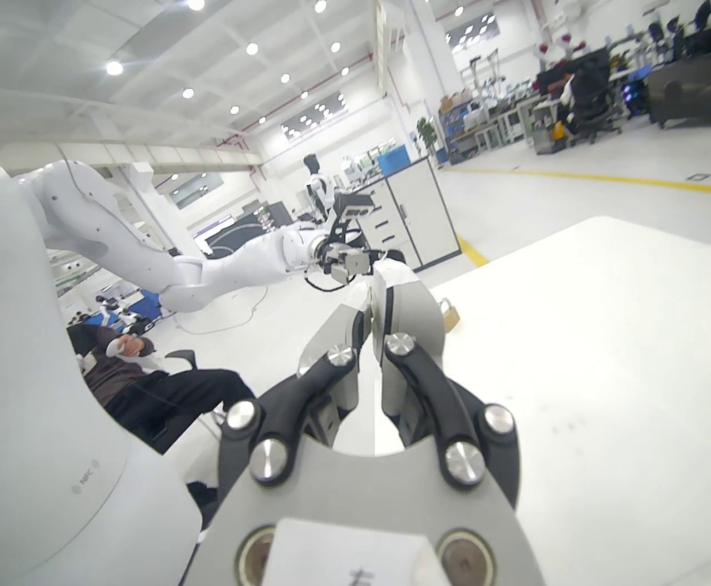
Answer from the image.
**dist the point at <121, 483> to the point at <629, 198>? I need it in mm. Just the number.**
2777

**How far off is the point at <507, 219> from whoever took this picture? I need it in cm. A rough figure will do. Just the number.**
245

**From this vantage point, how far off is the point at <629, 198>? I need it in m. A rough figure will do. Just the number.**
1.79

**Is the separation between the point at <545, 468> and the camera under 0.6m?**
Yes.

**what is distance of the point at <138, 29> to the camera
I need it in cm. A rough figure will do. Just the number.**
254

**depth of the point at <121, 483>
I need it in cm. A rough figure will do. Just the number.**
30

